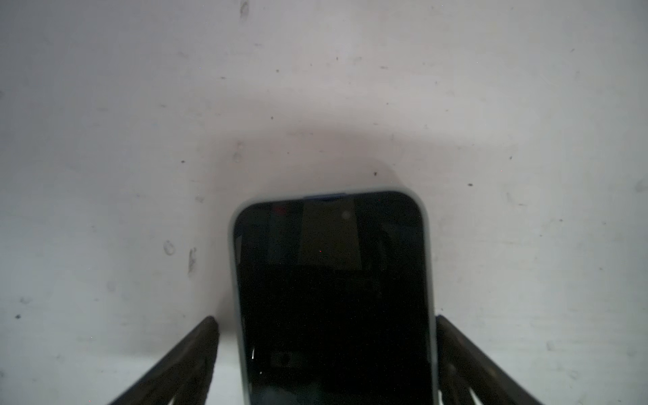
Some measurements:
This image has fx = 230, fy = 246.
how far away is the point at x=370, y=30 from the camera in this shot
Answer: 8.7 centimetres.
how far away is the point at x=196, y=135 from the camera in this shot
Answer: 8.8 centimetres.
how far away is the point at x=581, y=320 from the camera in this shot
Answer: 10.0 centimetres.
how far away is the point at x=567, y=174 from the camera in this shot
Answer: 9.3 centimetres.
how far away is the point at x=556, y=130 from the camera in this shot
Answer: 9.1 centimetres.
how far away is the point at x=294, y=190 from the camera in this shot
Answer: 9.2 centimetres.
